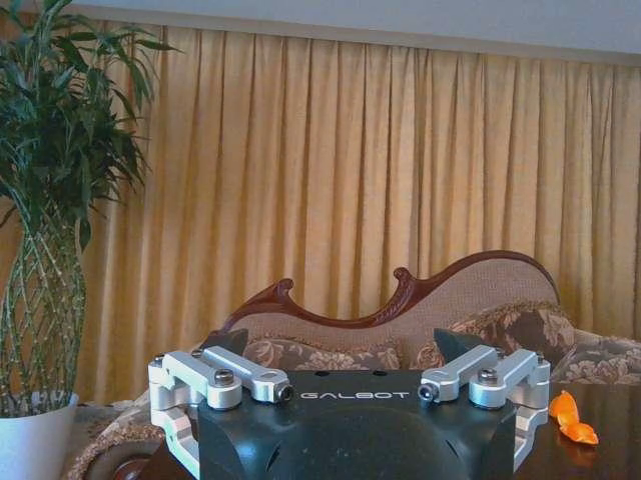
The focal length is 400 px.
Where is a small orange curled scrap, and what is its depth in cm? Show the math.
Location: (564, 410)
Edge pixels: (555, 397), (586, 443)
Size in the image = sqrt((586 - 555)^2 + (443 - 397)^2) = 55 px
Real size: about 7.6 cm
Distance from the camera = focal length * real size / size in the image = 400 * 7.6 / 55 = 55.3 cm
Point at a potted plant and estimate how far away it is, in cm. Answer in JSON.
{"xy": [70, 150], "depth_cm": 160.1}
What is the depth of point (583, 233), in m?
2.511
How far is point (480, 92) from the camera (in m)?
2.530
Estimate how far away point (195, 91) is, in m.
2.365
